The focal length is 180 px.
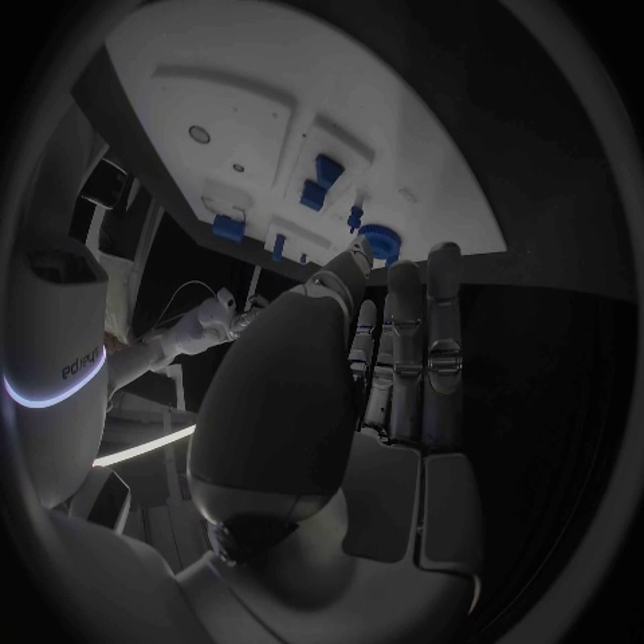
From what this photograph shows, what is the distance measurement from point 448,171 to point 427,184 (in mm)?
24

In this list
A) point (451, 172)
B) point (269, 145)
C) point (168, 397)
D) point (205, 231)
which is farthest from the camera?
point (168, 397)

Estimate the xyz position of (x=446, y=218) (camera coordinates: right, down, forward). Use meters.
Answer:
(0.123, -0.085, 0.148)

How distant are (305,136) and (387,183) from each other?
0.259 feet

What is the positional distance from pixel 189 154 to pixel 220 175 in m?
0.043

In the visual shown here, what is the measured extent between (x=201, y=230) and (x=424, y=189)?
0.568 meters

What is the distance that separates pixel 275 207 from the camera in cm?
23.7

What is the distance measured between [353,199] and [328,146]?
0.073 m

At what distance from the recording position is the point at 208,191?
0.641ft

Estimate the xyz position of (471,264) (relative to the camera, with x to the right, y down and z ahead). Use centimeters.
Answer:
(20.8, -6.6, 20.3)

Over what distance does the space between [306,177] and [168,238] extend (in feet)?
4.963

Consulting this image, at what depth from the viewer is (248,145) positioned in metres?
0.122

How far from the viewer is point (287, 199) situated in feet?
0.634

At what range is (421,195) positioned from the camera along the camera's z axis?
137 millimetres

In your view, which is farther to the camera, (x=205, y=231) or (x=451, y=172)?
(x=205, y=231)

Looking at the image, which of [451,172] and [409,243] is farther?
[409,243]

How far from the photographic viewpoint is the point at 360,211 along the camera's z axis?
0.560 ft

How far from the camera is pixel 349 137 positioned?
10.8cm

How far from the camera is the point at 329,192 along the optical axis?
167 mm

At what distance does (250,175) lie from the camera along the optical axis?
0.529ft

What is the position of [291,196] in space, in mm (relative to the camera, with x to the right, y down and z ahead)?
(-38, -116, 187)

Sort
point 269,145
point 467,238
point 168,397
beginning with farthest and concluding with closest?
point 168,397 → point 467,238 → point 269,145
